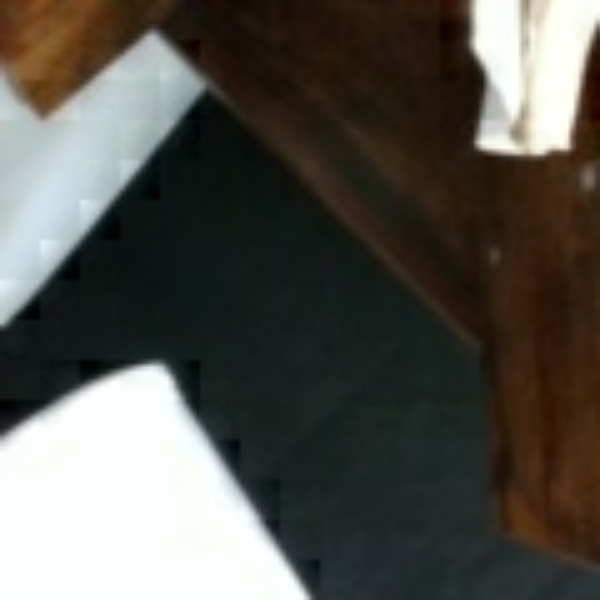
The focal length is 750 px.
> How much farther away does pixel 202,142 sit than pixel 132,407? (in millimetres) Tell me briefly.
About 387 mm further away.
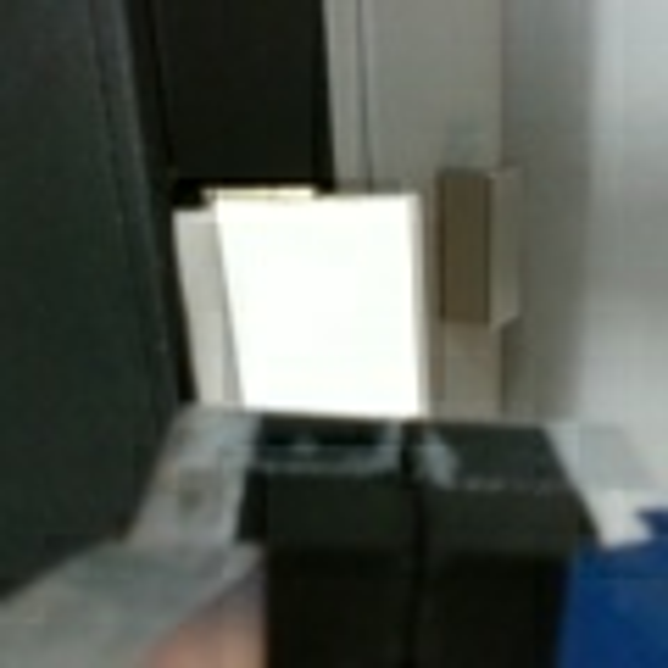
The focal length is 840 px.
> How much farther away does pixel 587,125 sit than pixel 297,359? (in millimetres) Tell me briefly.
About 75 mm further away.
